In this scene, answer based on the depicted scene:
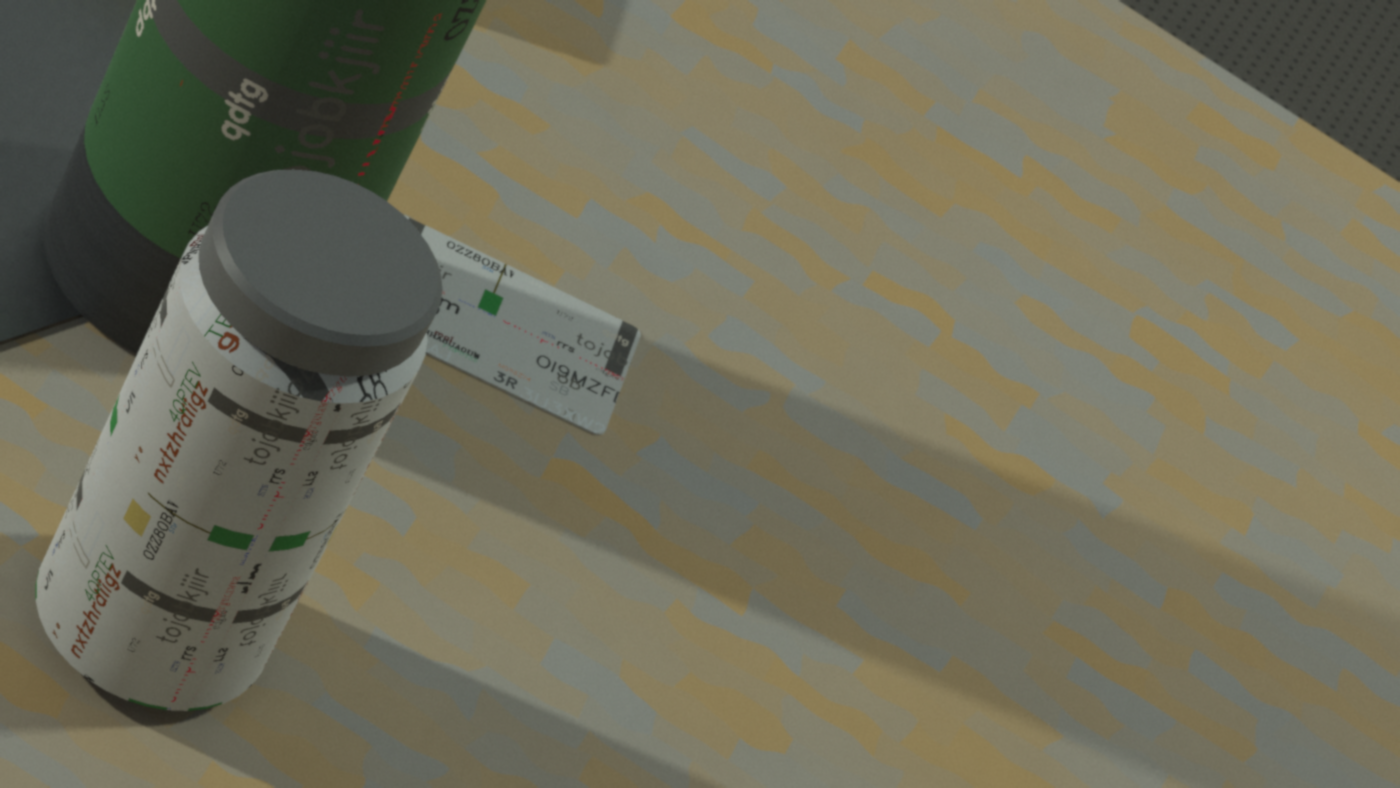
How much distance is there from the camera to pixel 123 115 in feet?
3.966

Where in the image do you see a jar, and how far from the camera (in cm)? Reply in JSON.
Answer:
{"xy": [238, 439], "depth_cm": 108.0}

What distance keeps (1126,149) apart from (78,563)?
512 millimetres

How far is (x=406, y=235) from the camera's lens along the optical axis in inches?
43.10

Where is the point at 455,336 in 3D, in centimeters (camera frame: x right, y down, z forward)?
(-7.4, -1.7, 130.5)

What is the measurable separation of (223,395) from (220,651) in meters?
0.092

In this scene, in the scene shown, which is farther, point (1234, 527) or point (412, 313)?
point (1234, 527)

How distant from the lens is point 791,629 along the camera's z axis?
1.277 m

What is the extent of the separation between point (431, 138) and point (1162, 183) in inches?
11.24

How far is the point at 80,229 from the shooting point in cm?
123.6

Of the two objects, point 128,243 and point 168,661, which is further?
point 128,243

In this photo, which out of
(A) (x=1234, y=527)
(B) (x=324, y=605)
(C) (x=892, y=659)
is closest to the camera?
(B) (x=324, y=605)

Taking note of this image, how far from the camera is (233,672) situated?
114.7 centimetres

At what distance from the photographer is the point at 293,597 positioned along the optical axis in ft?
3.736

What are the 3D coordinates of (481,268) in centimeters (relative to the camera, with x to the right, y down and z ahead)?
(-6.7, -3.9, 133.1)

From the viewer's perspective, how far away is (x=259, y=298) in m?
1.058

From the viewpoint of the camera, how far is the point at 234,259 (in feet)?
3.486

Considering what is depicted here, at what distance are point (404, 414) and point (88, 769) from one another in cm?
18.4
